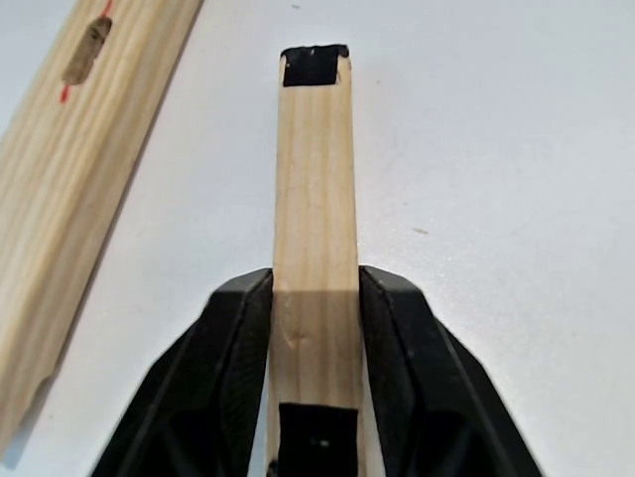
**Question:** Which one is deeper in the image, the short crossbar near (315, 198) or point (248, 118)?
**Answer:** Point (248, 118)

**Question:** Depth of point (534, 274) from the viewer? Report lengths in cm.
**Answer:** 10.0 cm

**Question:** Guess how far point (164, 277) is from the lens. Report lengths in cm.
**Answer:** 11.2 cm

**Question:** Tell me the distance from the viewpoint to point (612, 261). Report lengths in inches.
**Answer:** 3.9 in

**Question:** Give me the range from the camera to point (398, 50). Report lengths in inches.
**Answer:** 5.0 in

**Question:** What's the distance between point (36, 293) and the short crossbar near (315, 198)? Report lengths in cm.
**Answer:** 9.5 cm

